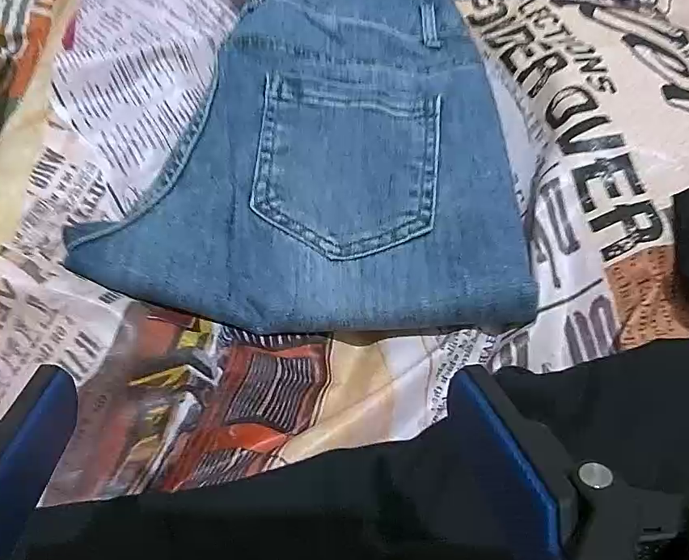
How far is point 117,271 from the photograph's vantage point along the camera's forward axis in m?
0.23

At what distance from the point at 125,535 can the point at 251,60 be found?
30.0 centimetres

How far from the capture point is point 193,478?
0.710 ft

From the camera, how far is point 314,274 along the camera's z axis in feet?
0.85

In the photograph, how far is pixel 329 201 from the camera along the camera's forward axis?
283 millimetres

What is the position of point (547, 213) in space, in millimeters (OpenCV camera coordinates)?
(115, -35, 261)

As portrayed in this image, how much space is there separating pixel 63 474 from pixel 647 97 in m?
0.41

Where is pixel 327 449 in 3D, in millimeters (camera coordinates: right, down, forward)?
(-6, 78, 220)

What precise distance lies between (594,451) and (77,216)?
11.55 inches

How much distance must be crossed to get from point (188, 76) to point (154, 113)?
4.0cm

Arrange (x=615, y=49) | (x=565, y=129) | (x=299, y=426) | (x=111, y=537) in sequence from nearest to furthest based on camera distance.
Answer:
(x=111, y=537) < (x=299, y=426) < (x=565, y=129) < (x=615, y=49)

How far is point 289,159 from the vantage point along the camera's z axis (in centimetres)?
29.6

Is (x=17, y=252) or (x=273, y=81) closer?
(x=17, y=252)

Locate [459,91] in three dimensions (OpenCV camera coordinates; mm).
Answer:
(82, -125, 316)

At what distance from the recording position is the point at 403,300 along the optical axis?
0.25 m

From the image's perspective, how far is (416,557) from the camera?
16.4cm

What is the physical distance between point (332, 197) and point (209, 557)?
0.20 metres

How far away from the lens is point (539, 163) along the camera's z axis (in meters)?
0.29

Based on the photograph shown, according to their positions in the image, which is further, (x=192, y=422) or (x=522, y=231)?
(x=522, y=231)

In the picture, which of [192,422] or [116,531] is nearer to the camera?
[116,531]

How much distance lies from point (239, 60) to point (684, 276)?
0.32 metres

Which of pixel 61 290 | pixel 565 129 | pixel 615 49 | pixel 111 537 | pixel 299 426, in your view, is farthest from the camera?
pixel 615 49

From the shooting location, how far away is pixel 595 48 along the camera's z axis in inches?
11.99
